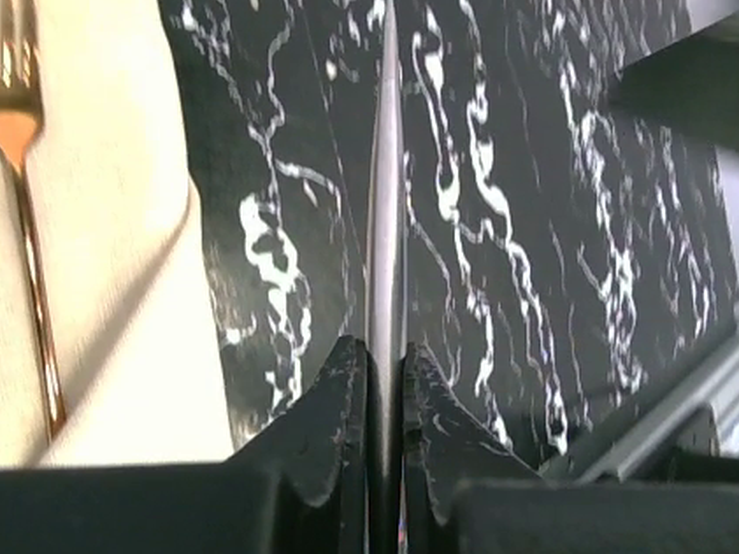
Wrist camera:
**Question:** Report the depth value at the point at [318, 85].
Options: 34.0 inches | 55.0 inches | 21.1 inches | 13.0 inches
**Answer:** 13.0 inches

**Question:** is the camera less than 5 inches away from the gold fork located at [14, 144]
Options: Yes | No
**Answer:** No

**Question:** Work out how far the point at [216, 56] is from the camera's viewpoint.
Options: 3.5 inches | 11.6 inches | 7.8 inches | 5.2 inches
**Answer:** 11.6 inches

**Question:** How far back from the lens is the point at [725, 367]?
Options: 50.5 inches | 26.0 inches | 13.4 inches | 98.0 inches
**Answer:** 26.0 inches

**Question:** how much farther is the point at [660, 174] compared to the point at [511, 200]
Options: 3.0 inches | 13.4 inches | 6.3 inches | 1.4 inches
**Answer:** 6.3 inches

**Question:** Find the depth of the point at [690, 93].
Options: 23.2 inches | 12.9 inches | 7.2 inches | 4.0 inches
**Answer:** 7.2 inches

